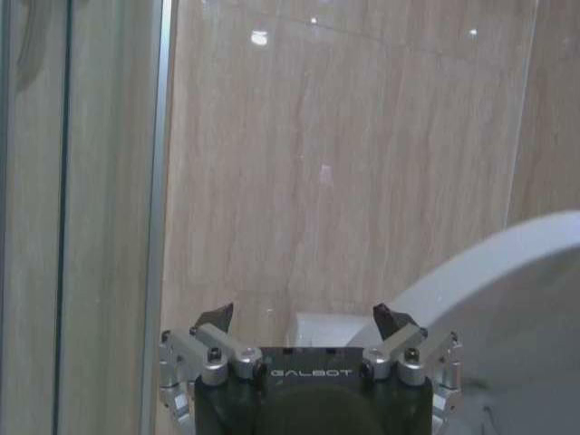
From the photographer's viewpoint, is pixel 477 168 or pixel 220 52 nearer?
pixel 220 52

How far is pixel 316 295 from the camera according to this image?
35.59 inches

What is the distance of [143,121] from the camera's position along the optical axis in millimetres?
776

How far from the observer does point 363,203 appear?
2.943 feet

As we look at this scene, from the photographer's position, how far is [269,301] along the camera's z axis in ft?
2.911

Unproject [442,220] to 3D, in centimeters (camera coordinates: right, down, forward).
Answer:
(47.6, -0.4, 93.5)

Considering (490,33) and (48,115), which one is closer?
(48,115)

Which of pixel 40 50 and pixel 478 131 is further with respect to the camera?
pixel 478 131

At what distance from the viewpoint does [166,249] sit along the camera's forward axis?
842mm

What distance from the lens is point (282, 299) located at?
0.892 metres

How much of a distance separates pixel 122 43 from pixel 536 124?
3.936ft

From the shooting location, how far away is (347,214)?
2.932ft

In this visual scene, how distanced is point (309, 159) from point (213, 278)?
38.5 cm

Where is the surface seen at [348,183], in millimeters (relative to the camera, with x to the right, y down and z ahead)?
(165, -87, 885)

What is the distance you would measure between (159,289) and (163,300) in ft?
0.102

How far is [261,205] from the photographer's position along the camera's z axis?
0.861 m

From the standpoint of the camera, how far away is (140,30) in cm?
76.6

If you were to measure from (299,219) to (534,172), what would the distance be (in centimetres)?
71.9

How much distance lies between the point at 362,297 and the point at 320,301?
0.134m

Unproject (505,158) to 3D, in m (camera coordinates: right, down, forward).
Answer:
(0.687, -0.156, 0.946)

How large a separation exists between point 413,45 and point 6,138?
113.3 centimetres
